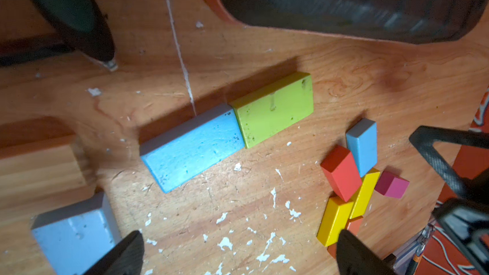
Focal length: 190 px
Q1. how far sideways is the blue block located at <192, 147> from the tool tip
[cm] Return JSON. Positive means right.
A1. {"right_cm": -2.8}

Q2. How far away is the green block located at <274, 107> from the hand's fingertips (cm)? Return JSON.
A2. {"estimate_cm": 7.9}

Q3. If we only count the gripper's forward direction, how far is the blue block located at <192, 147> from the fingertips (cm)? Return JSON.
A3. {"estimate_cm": 3.5}

